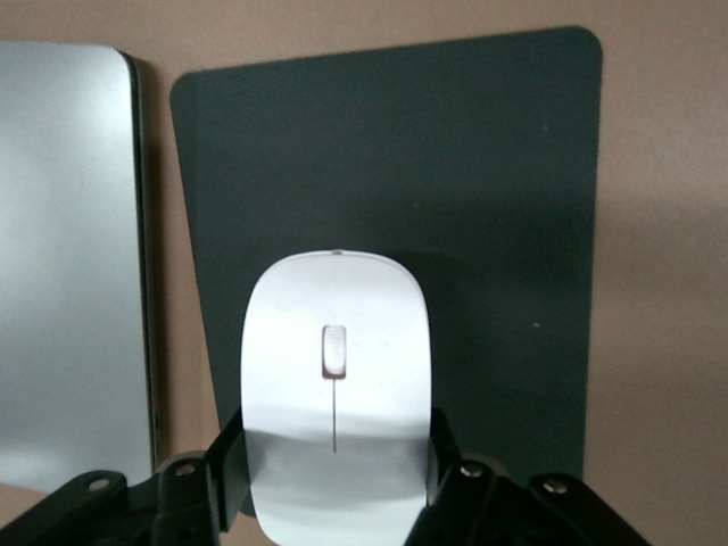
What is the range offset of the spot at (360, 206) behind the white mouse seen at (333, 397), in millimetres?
47 millimeters
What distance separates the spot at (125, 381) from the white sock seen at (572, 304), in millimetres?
There isn't a white sock in this view.
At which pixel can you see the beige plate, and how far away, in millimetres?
This photo doesn't show any beige plate.
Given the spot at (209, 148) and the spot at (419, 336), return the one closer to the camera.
the spot at (419, 336)
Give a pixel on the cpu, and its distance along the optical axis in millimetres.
I don't see the cpu anywhere in the frame.
